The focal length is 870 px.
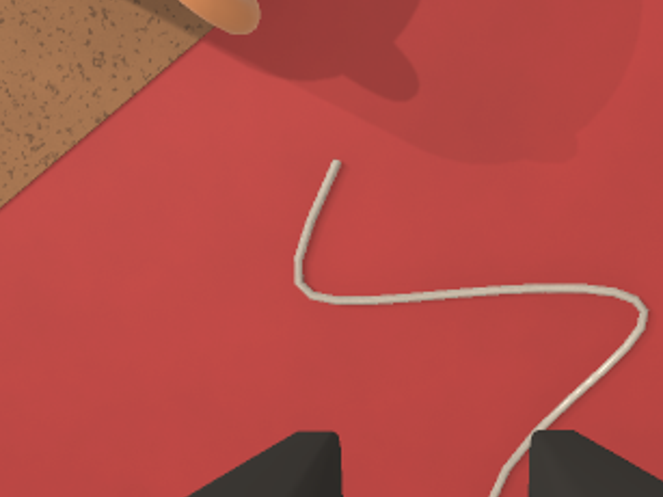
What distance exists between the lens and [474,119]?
293 mm

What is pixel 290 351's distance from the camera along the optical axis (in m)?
0.321

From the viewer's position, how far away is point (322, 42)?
29.7cm

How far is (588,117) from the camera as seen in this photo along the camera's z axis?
0.287 metres

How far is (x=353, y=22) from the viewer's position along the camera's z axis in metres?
0.294

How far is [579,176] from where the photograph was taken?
29.1 cm

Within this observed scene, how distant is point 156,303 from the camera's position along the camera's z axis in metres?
0.325

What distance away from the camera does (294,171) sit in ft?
1.007
